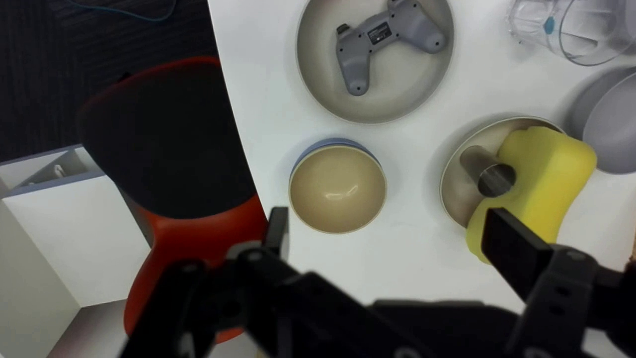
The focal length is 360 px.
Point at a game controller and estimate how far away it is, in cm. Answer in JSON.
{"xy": [403, 24], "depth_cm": 49.5}
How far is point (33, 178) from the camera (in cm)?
124.2
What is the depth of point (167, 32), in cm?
123.8
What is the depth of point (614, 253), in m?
0.75
